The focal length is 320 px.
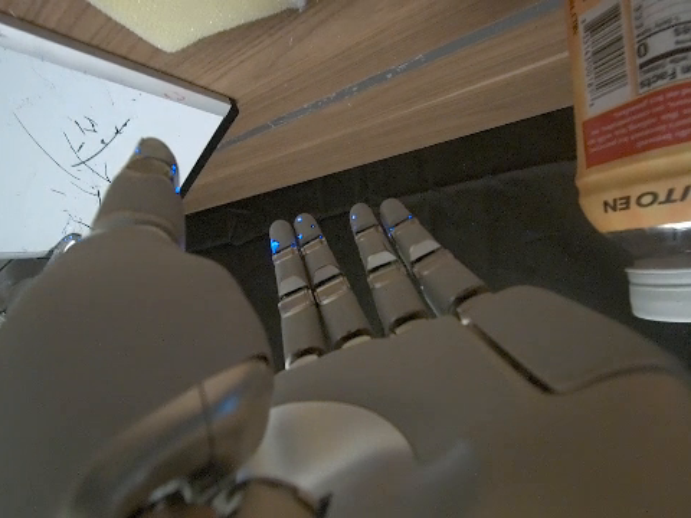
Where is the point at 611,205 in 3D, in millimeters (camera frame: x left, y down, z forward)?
(-122, -23, 163)

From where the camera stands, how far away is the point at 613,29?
158mm

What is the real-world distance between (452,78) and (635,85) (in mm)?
240

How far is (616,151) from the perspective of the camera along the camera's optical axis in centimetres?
15.9

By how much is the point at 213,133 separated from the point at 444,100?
280mm

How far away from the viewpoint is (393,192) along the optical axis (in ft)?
2.020

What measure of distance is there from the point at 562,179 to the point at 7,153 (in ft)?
2.210

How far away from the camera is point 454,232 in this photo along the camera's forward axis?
1.925ft

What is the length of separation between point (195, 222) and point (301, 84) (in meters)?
0.676

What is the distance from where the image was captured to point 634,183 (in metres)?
0.154

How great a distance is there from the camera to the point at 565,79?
420 millimetres

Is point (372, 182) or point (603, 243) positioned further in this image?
point (372, 182)

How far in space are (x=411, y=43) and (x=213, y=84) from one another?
0.593ft

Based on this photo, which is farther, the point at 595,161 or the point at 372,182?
the point at 372,182

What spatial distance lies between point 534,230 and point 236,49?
49.4 cm

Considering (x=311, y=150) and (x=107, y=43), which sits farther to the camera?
(x=311, y=150)

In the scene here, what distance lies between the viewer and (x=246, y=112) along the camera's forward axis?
0.354 meters

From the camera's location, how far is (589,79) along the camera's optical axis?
0.549 ft

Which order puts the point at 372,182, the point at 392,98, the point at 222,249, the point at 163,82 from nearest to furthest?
1. the point at 163,82
2. the point at 392,98
3. the point at 372,182
4. the point at 222,249

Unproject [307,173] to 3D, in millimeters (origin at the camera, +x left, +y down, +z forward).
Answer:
(78, -154, 629)

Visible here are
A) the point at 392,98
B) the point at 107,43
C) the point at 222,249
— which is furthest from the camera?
the point at 222,249

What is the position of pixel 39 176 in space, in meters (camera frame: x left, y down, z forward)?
(0.286, -0.071, 0.272)

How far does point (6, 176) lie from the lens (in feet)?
0.843
